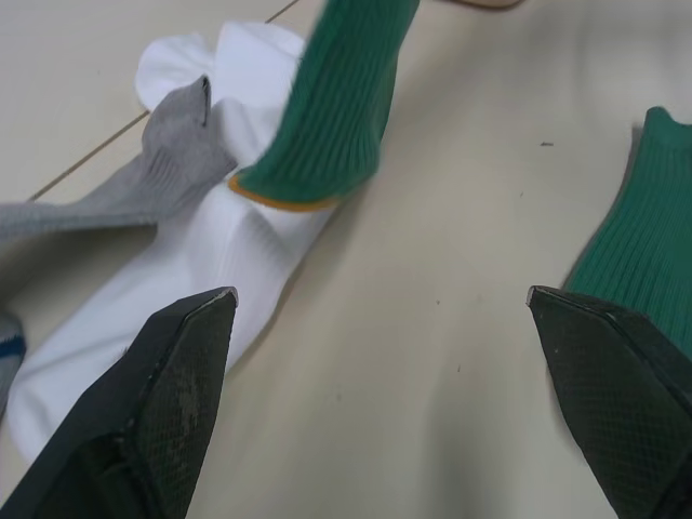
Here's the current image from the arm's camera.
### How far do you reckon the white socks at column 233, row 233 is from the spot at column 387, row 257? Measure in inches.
2.7

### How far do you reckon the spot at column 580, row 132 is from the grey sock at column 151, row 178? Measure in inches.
8.9

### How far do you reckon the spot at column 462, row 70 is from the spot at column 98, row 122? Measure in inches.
9.5

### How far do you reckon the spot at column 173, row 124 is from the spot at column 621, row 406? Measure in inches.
7.7

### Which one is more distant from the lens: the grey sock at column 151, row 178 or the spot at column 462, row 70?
spot at column 462, row 70

